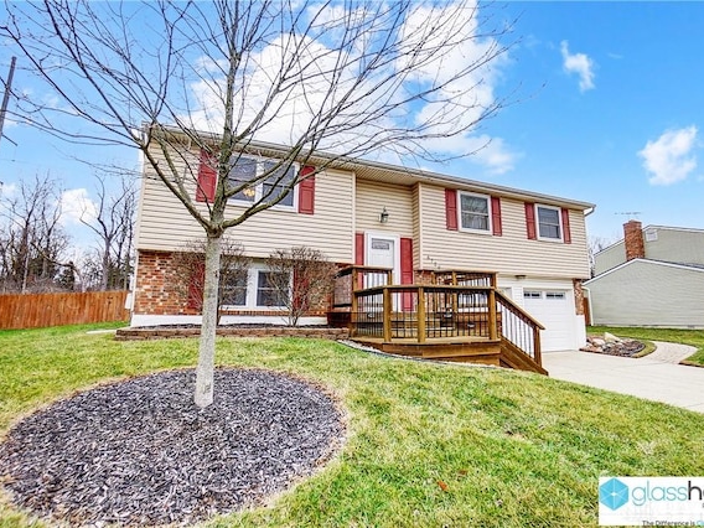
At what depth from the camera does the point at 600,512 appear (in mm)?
2214

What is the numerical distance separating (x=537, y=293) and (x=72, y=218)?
26046 millimetres

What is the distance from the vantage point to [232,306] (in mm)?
8677

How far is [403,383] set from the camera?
4.25m

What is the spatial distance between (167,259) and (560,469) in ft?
27.4

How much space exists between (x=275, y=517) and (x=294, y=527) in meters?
0.14

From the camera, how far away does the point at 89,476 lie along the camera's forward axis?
2.32 m

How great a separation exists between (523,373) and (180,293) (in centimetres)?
725

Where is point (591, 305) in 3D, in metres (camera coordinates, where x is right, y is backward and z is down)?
(13.65, -19.82, 2.36)

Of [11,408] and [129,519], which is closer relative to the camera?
[129,519]

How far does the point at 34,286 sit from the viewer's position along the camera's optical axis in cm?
2292

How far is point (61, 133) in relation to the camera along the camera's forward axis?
9.00ft

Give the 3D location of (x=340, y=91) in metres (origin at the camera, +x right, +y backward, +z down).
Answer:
(-0.09, -3.00, -1.45)

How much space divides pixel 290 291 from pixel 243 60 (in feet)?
19.0

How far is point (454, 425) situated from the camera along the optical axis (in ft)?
10.7

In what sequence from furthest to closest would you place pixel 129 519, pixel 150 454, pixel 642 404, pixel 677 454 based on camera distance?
pixel 642 404, pixel 677 454, pixel 150 454, pixel 129 519

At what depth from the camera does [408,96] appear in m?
3.02

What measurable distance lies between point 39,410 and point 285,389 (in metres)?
2.16

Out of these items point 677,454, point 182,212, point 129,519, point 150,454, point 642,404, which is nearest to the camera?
point 129,519

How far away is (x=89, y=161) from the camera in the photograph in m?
3.14

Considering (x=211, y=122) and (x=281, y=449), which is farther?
(x=211, y=122)

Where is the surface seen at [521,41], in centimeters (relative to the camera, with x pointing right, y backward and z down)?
(147, -305, -193)

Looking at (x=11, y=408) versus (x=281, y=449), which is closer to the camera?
(x=281, y=449)
